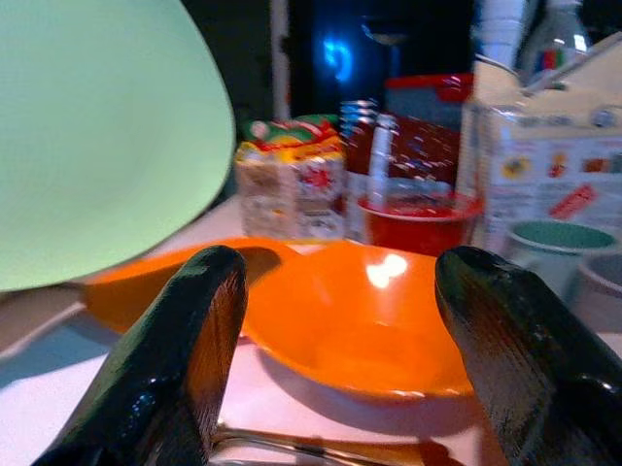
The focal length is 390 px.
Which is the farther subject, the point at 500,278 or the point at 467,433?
the point at 467,433

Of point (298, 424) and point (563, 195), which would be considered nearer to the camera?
point (298, 424)

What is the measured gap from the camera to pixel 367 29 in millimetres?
595

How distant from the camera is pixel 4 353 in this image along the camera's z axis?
1.013 feet

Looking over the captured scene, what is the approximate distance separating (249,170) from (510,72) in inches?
12.78

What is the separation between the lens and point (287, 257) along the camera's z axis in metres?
0.460

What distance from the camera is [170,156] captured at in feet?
0.955

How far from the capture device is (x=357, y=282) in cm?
34.2

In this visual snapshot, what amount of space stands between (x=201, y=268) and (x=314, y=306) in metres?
0.244

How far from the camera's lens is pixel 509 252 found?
333 mm

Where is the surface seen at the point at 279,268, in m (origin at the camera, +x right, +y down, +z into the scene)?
(-0.027, 0.034, 0.323)

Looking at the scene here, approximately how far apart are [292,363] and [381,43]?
538 millimetres

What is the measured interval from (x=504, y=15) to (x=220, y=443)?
2.145ft

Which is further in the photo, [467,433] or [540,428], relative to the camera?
[467,433]

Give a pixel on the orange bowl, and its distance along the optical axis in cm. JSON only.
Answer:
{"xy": [360, 321], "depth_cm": 32.6}

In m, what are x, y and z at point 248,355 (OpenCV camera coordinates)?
(-0.049, 0.099, 0.300)

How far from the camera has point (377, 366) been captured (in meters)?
0.281

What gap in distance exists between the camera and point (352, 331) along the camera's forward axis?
1.041 ft
